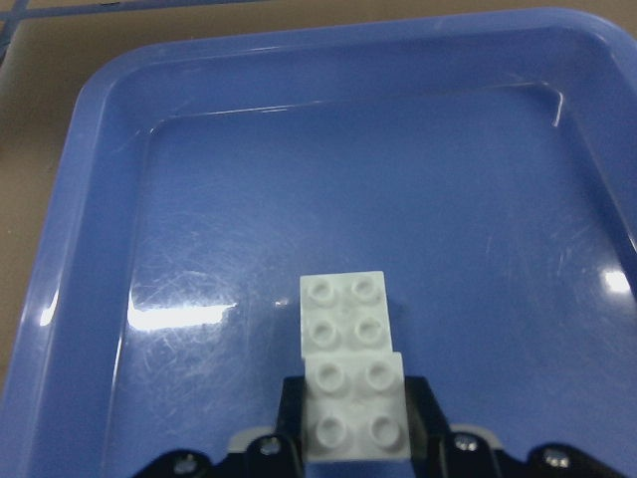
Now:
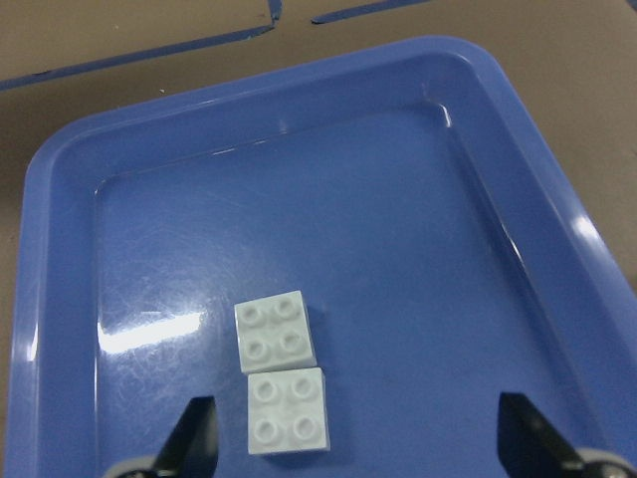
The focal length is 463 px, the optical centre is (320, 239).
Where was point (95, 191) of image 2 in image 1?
[150, 129]
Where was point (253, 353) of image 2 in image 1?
[319, 336]
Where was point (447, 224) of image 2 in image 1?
[561, 225]
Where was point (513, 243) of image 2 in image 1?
out of view
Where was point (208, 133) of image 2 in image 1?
[288, 84]
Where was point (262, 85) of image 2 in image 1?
[360, 35]
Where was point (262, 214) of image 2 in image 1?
[338, 182]
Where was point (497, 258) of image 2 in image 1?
[621, 273]
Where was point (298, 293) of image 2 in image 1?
[381, 274]
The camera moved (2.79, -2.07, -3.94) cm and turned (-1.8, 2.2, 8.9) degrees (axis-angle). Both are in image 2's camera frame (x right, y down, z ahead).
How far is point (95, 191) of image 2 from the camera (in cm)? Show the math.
Match in image 1: (150, 129)
Lens distortion: small
Without the rotation = (150, 129) rotated by (1.8, -2.2, -8.9) degrees = (112, 141)
Parallax in y = 141 - 191 = -50 px
Pixels from centre = 141 - 239 = -98 px
Depth = (focal length * move down - pixels from centre * move ahead) / parallax = (463 * (-2.07) - (-98) * (-3.94)) / (-50) = (-958.41 - 386.12) / (-50) = -1344.53 / (-50) = 26.9 cm
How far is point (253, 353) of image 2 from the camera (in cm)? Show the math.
Match in image 1: (319, 336)
Lens distortion: small
Without the rotation = (319, 336) rotated by (1.8, -2.2, -8.9) degrees = (315, 321)
Parallax in x = 315 - 253 = 62 px
Pixels from centre = 315 - 320 = -5 px
Depth = (focal length * move right - pixels from centre * move ahead) / parallax = (463 * 2.79 - (-5) * (-3.94)) / 62 = (1291.77 - 19.7) / 62 = 1272.07 / 62 = 20.5 cm
